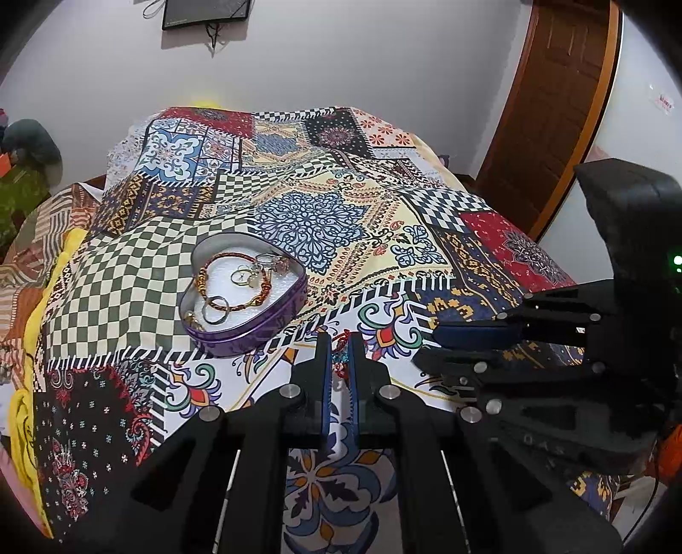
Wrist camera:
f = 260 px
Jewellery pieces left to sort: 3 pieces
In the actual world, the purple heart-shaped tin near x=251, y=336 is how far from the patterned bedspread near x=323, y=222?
14.6 cm.
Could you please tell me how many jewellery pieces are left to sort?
There are 3 pieces left to sort.
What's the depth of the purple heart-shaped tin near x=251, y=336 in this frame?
17.2 cm.
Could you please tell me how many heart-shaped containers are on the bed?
There is one heart-shaped container on the bed.
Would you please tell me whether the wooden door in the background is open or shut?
It looks shut.
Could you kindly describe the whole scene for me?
A bed with a colourful patchwork-patterned cover fills most of the view, with a purple container of jewellery resting on it. Black gripper parts reach in from the bottom and right edges. Behind the bed are pale walls, a brown door and part of a dark wall-mounted screen.
